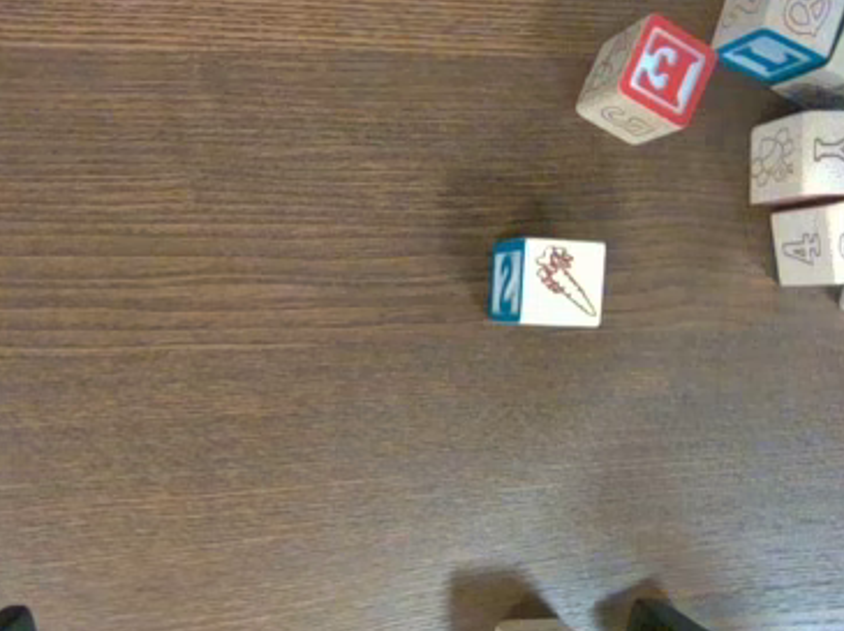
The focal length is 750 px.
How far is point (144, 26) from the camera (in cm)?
25.7
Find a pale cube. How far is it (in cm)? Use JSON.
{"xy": [831, 239], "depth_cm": 28.1}
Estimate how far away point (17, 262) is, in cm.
25.7
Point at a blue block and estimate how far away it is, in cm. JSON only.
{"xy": [768, 56], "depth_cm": 28.1}
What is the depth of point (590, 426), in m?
0.303
